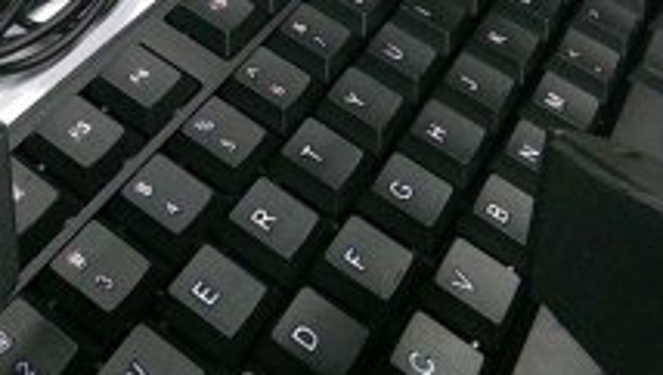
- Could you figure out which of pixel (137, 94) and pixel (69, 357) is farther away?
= pixel (137, 94)
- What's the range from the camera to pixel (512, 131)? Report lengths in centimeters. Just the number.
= 16.1
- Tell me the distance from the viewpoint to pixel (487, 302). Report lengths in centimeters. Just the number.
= 13.7
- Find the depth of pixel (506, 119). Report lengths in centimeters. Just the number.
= 16.8
